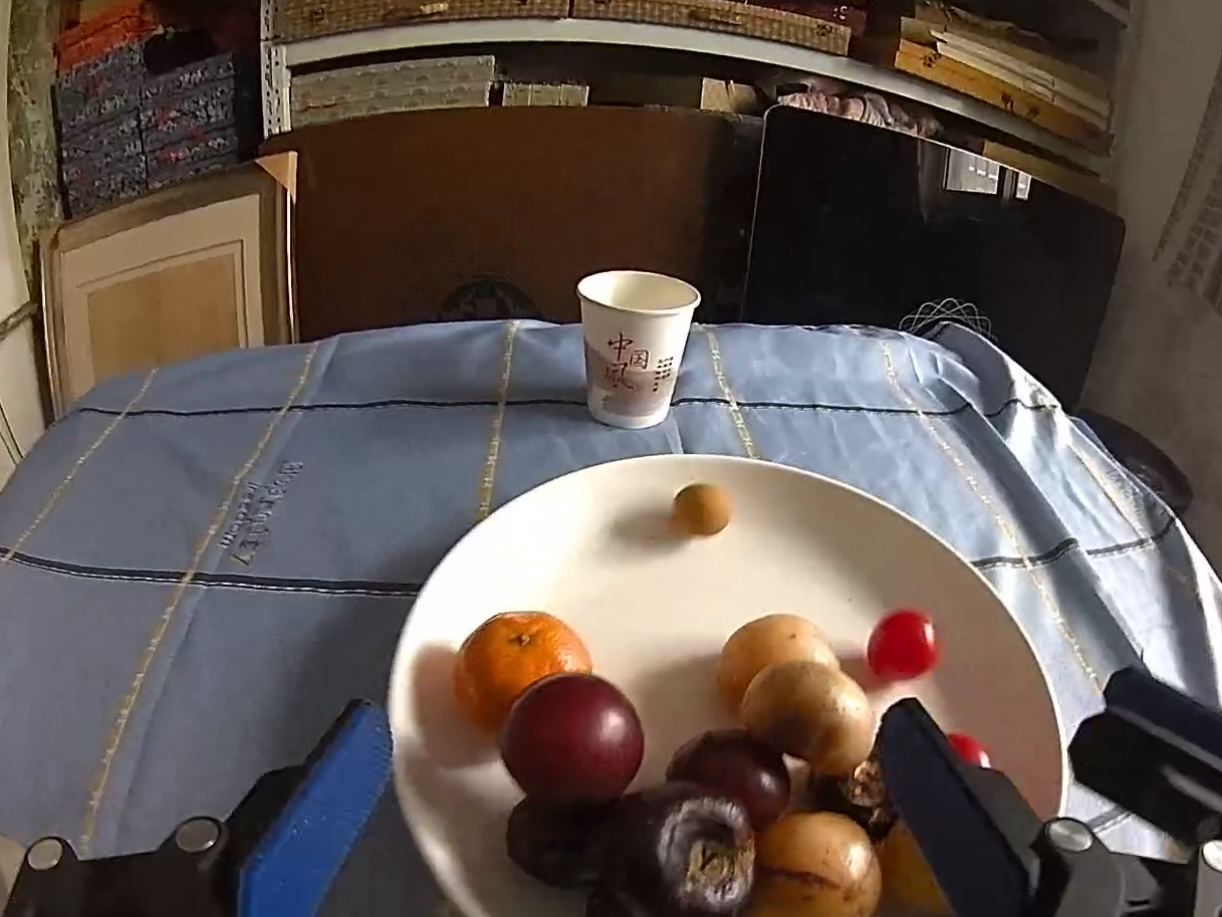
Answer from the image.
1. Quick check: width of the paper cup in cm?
6.1 cm
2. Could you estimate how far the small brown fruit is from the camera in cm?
28.8 cm
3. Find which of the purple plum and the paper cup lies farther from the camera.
The paper cup
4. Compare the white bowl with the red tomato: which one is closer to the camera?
The red tomato
